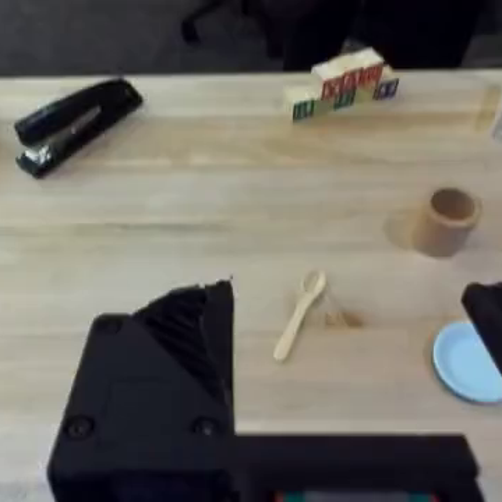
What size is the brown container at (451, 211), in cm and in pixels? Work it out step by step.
True size ≈ 7.4 cm
Edge pixels: (425, 253), (464, 192)
Apparent size = √((464 - 425)² + (253 - 192)²) = 72 px
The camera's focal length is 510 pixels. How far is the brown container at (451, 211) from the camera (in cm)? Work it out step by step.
Depth = focal length × true size / apparent size = 510 × 7.4 / 72 = 52.4 cm
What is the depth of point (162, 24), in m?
2.34
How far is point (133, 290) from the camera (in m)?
0.53
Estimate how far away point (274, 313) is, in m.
0.51
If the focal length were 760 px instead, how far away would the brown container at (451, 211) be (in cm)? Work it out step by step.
Depth = focal length × true size / apparent size = 760 × 7.4 / 72 = 78.1 cm
